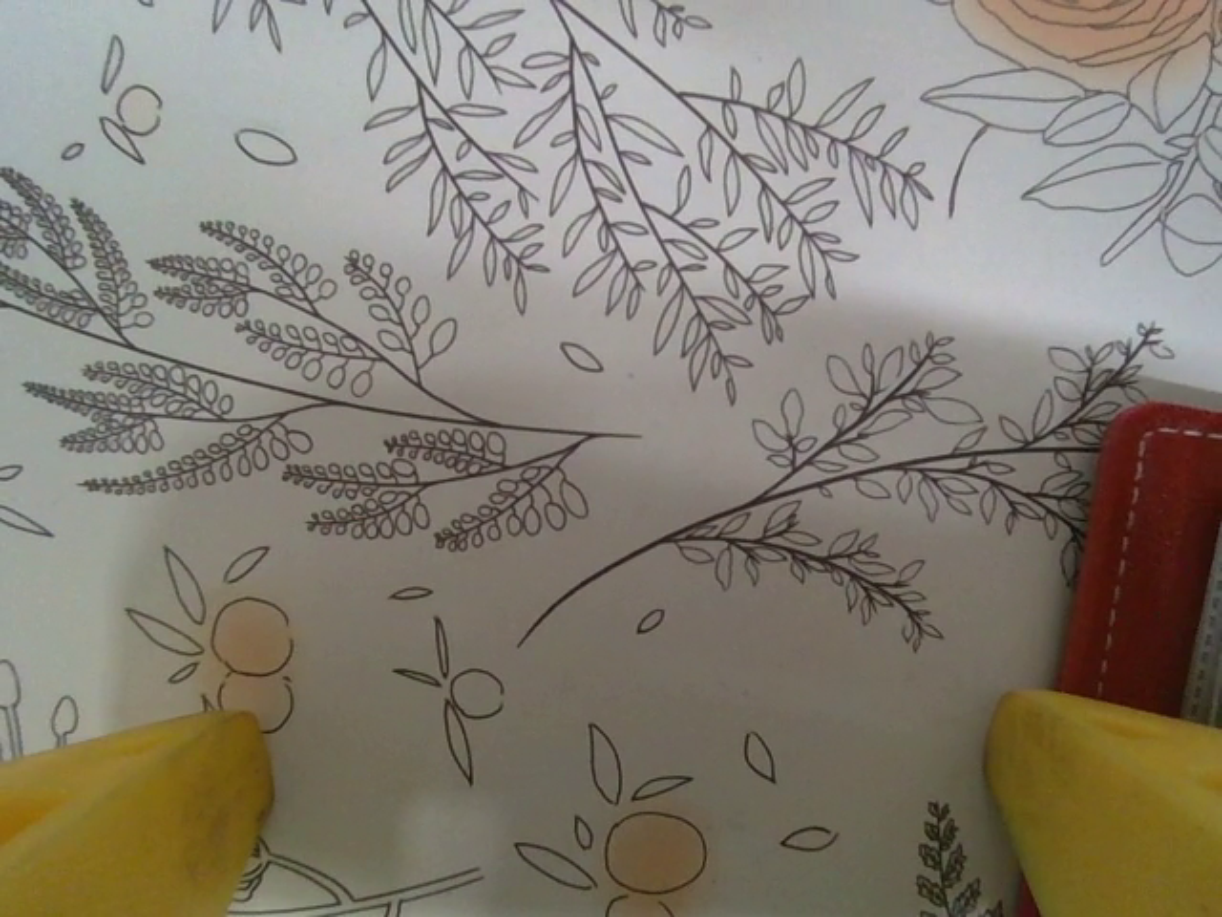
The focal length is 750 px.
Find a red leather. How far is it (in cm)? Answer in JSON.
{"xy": [1156, 507], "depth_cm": 8.4}
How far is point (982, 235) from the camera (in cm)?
9.1
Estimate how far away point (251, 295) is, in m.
0.093
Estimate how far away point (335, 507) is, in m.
0.093
